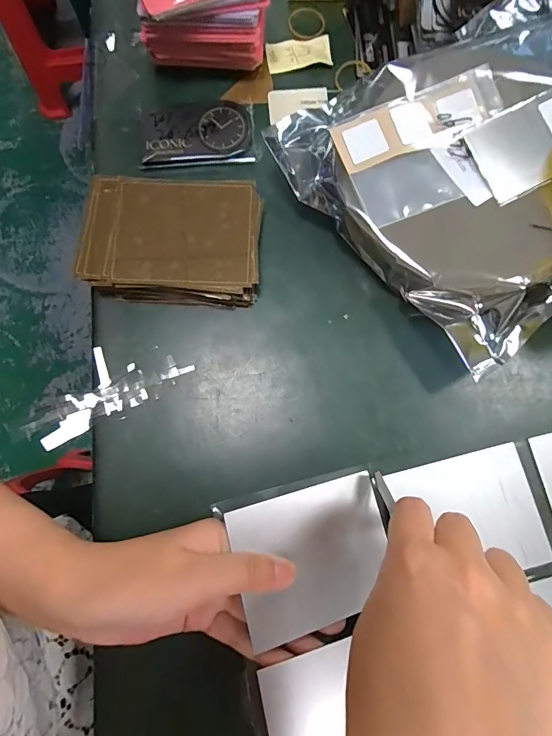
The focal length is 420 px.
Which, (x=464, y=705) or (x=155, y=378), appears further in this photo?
(x=155, y=378)

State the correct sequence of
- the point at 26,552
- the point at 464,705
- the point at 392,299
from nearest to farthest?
1. the point at 464,705
2. the point at 26,552
3. the point at 392,299

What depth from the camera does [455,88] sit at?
0.287m

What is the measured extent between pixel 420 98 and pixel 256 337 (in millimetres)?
203

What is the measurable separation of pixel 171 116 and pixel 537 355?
0.341m

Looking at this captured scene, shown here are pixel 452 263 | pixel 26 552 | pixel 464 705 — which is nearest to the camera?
pixel 464 705

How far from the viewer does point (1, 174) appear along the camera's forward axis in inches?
44.76

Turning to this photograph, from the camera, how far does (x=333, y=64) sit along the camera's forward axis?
347 millimetres

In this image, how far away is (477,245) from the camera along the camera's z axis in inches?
11.06

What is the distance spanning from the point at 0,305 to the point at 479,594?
4.072ft

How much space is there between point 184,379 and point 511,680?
0.242 metres

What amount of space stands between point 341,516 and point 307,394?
0.085m

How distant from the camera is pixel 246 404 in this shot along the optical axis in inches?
11.94

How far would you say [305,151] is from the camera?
30.8 centimetres

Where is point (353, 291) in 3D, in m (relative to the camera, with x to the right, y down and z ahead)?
(0.059, -0.058, 0.316)

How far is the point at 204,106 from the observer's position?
33.6 centimetres

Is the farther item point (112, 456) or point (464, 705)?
point (112, 456)

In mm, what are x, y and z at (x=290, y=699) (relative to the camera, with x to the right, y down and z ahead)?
(9, 209, 263)

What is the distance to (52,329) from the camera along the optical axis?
42.34 inches

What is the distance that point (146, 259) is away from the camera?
0.968 ft

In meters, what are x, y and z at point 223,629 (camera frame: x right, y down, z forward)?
(-0.032, 0.158, 0.253)

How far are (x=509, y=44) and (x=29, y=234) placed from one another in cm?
119.0
